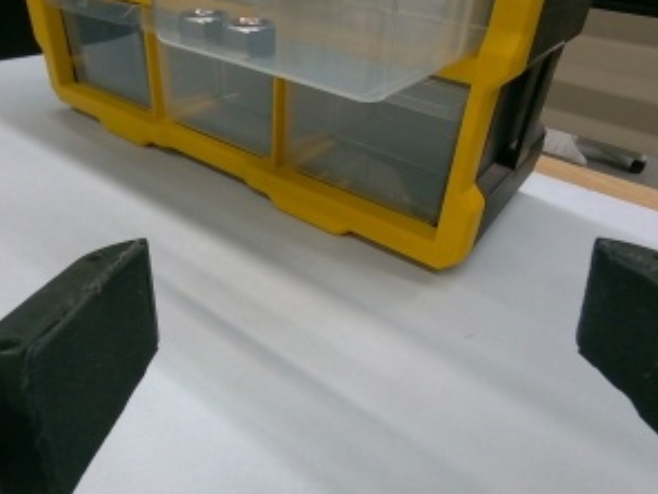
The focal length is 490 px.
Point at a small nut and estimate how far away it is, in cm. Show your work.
Location: (250, 32)
Edges: (250, 18), (250, 56)
Span in pixels = 56 - 18 = 38 px
Actual span ≈ 1.3 cm
Depth = focal length · actual span / span in pixels = 490 · 1.3 / 38 = 16.8 cm
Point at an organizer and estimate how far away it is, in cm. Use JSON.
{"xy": [345, 78], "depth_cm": 16.3}
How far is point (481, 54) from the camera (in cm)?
20.6
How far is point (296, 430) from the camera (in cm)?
18.5
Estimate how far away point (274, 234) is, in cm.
29.5
